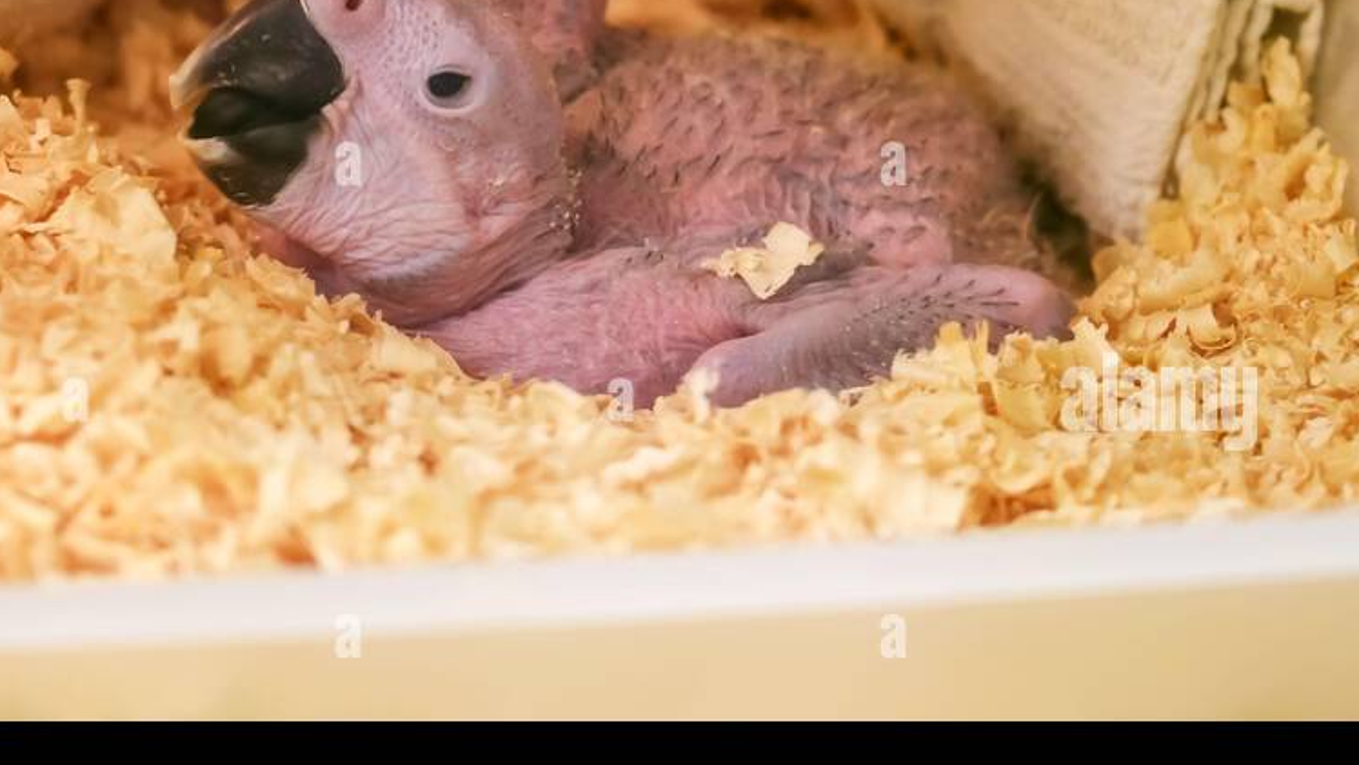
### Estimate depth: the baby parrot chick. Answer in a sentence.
The camera depth at the baby parrot chick is 62 centimetres.

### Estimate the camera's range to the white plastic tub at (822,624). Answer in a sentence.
The white plastic tub at (822,624) lies at roughly 48 centimetres from the camera.

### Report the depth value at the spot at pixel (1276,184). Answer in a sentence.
The z-distance from the camera to the spot at pixel (1276,184) is 62 centimetres.

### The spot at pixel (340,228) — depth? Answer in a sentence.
The camera depth at the spot at pixel (340,228) is 59 centimetres.

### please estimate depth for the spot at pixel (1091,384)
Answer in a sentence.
The spot at pixel (1091,384) appears at a camera distance of 58 centimetres.

